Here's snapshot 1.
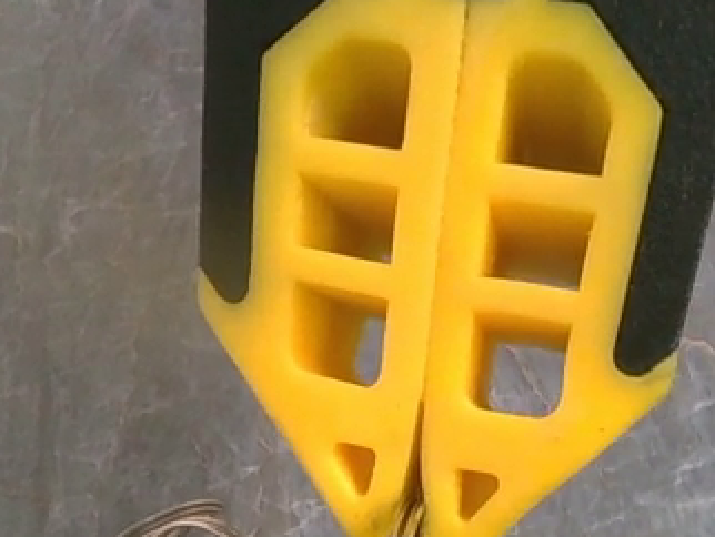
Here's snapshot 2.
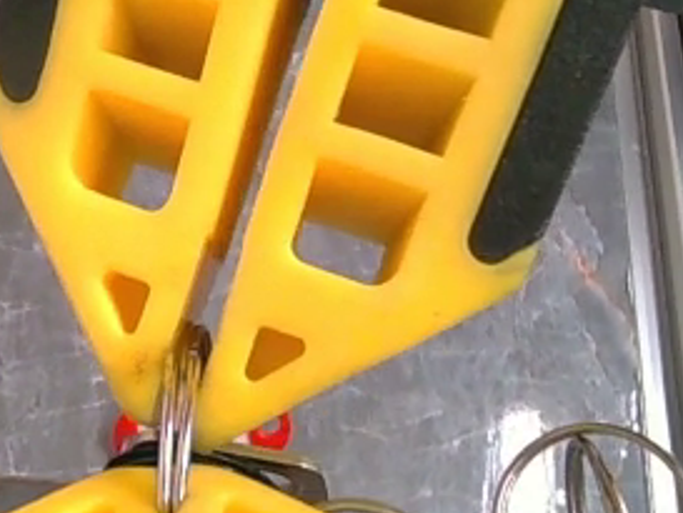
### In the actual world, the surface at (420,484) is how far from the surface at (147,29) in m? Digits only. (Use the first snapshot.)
0.433

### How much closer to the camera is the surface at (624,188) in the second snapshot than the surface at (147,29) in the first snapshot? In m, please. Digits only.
0.114

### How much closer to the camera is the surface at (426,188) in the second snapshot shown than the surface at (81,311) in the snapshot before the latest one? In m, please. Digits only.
0.281

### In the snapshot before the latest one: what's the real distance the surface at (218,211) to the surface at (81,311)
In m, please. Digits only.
0.297

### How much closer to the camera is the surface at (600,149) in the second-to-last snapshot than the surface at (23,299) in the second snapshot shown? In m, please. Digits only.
0.202

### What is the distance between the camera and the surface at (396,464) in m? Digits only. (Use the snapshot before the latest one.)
0.093

